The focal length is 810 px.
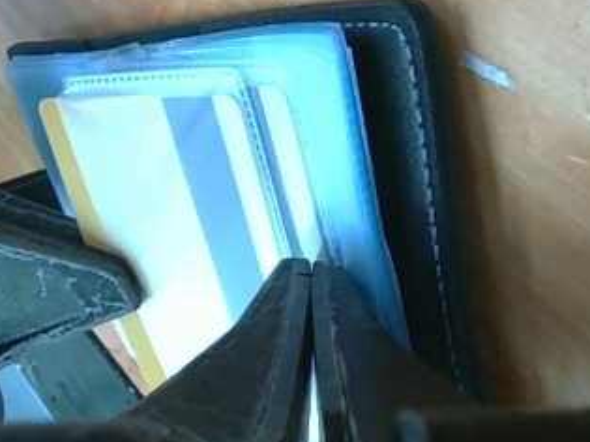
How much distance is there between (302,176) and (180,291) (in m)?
0.06

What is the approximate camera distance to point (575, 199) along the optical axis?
10.6 centimetres

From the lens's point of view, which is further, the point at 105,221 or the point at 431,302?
the point at 105,221

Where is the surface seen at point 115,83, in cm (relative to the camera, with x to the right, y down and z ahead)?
(-3.6, -2.8, 16.0)

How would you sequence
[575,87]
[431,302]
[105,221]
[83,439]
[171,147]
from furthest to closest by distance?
[105,221], [171,147], [431,302], [575,87], [83,439]

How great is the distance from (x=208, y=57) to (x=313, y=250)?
0.129 ft

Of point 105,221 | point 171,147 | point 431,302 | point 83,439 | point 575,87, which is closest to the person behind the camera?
point 83,439

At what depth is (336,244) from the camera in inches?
5.49

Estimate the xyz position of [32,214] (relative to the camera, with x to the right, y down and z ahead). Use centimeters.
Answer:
(-6.1, -0.2, 19.0)

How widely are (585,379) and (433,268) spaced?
28 mm

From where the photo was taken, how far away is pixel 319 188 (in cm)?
13.7

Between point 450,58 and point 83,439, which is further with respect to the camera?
point 450,58

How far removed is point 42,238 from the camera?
184 millimetres

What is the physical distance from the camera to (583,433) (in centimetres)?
3.3

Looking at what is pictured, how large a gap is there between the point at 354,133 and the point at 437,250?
0.02 metres

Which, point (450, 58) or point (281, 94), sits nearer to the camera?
point (450, 58)

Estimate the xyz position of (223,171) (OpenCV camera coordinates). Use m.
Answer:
(-0.013, -0.010, 0.155)

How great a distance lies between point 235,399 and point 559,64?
56 mm

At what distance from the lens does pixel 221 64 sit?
0.14 metres

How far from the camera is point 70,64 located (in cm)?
16.4

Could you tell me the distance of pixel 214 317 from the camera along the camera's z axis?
0.18 m

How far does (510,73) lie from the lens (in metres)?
0.10
